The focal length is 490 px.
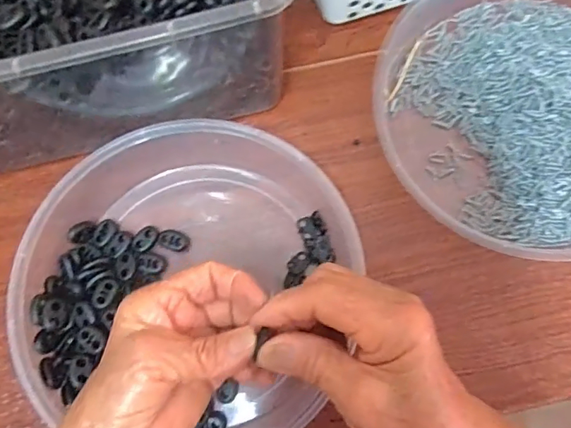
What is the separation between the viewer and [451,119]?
0.37 meters

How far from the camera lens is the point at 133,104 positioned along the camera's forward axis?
0.33 m

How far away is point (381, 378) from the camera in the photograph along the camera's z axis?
209mm

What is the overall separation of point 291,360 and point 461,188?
0.655 feet

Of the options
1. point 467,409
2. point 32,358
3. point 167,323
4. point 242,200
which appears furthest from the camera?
point 242,200

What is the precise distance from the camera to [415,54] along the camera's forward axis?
0.39 meters

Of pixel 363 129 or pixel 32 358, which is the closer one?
pixel 32 358

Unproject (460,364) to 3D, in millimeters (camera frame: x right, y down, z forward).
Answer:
(121, 104, 323)

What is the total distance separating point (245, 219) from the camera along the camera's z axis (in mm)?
369

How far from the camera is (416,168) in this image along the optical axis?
36.1 cm

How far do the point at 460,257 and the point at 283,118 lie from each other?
0.17 meters

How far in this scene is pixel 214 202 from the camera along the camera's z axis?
379 millimetres

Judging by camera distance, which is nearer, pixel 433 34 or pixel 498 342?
pixel 498 342

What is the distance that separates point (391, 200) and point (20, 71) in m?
0.24

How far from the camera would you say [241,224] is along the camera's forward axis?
36.8 centimetres

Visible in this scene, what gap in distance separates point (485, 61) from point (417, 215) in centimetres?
13.0

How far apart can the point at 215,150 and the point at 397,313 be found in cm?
22.6

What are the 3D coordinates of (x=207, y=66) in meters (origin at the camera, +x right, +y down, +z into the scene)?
(-0.051, -0.098, 0.333)

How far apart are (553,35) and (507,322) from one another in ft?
0.74

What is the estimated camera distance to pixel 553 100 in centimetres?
33.5

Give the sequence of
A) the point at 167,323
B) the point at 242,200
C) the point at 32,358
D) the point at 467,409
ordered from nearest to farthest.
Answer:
the point at 467,409, the point at 167,323, the point at 32,358, the point at 242,200

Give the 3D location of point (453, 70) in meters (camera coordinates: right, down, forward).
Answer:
(0.133, -0.113, 0.377)

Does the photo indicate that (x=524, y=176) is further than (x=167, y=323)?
Yes
